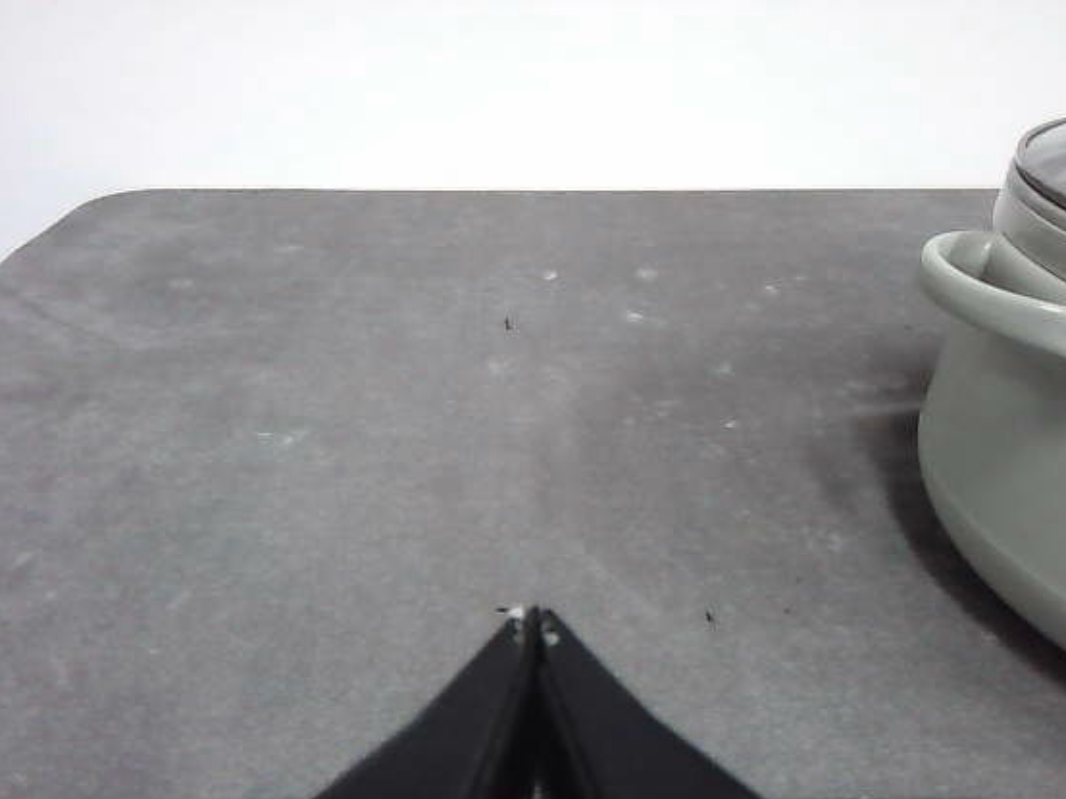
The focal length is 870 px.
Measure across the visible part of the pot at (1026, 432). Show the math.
Real size ≈ 16.4 cm
Edge pixels: (1026, 135), (1026, 617)
Size in pixels = 617 - 135 = 482 px
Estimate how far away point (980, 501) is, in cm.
28.7
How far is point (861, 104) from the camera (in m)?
0.720
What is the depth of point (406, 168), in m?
0.730
